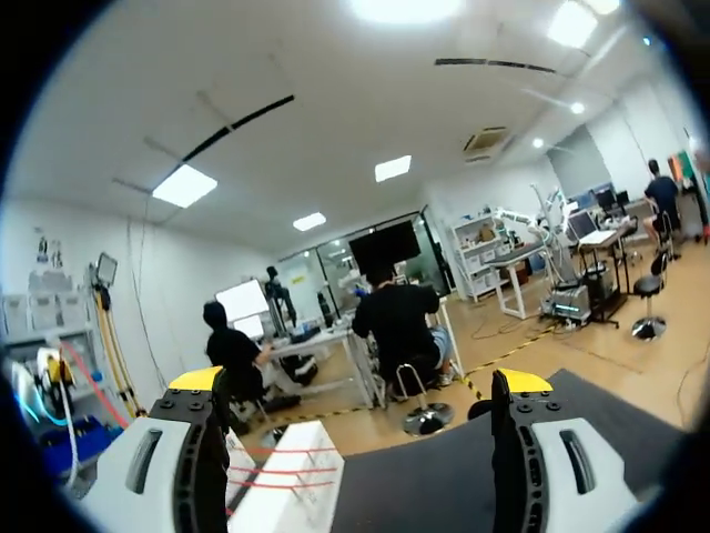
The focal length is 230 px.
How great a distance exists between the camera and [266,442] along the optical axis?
1.527 m

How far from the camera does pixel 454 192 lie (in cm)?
434.9

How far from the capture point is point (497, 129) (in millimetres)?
2689

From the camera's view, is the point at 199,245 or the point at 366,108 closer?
the point at 366,108

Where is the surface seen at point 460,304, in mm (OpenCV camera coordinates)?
(1967, 656, 4287)

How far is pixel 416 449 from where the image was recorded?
313mm

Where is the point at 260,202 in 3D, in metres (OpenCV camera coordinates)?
(-1.492, -1.017, 3.138)

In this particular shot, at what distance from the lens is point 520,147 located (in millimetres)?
3355

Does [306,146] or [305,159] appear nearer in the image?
[306,146]

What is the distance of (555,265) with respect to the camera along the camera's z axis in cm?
186.3

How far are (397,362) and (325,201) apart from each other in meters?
3.333

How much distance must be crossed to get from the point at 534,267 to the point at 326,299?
472.0 centimetres

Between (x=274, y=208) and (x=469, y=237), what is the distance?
141.28 inches

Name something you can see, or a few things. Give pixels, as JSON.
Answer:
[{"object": "strapped blocks", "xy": [291, 481]}]

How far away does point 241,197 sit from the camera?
276.7 cm

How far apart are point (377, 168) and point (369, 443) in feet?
11.175

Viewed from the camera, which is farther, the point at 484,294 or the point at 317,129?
the point at 484,294

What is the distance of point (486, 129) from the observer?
2683 mm
